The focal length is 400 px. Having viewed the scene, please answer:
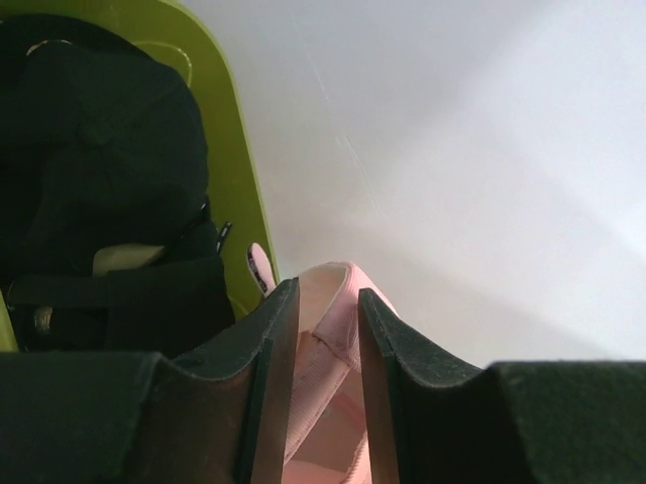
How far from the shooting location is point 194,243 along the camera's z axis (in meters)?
0.315

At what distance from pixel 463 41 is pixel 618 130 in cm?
20.1

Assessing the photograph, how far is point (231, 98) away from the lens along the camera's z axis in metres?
0.449

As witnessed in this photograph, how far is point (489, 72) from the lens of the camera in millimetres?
437

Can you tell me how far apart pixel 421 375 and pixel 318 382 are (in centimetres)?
8.1

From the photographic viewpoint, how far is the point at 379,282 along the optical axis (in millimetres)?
695

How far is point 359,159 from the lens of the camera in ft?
1.810

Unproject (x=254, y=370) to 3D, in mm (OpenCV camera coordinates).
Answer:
(-14, 24, 75)

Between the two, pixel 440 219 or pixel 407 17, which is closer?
pixel 407 17

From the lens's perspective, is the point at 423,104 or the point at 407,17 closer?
the point at 407,17

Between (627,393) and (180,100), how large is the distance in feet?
1.080

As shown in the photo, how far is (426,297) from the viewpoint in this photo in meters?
0.686

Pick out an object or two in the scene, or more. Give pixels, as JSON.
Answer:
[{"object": "black cap", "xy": [101, 151]}]

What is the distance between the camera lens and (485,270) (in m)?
0.613

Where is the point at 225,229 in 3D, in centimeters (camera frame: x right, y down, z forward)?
(-11.3, -1.8, 43.2)

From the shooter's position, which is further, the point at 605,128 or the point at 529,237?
the point at 529,237

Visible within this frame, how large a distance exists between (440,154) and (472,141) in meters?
0.043

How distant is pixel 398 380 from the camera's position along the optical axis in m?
0.063
